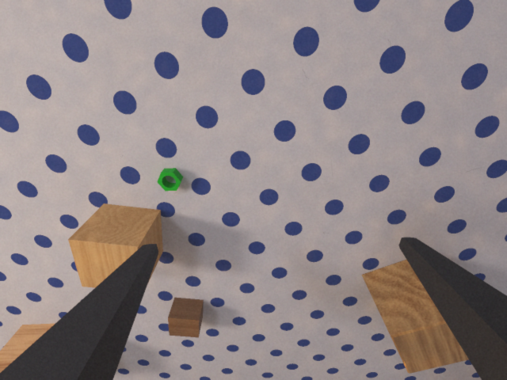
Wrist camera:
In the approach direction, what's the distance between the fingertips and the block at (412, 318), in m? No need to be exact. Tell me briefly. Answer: 0.04 meters more.
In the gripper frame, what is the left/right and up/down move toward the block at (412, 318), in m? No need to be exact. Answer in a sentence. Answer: Correction is 0.12 meters to the right and 0.12 meters down.
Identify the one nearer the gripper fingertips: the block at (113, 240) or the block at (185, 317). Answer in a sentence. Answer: The block at (113, 240) — that one's closer.
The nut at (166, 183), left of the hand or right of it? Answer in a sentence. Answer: I'd say left.
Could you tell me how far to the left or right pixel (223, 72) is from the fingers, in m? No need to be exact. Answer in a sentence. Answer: I'd say 0.03 meters to the left.
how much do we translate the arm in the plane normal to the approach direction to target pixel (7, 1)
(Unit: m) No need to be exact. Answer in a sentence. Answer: Shift 0.15 meters to the left and 0.09 meters up.
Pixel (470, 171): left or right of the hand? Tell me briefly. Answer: Right, I think.
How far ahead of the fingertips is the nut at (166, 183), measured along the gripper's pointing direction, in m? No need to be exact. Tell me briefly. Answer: 0.10 meters or so.
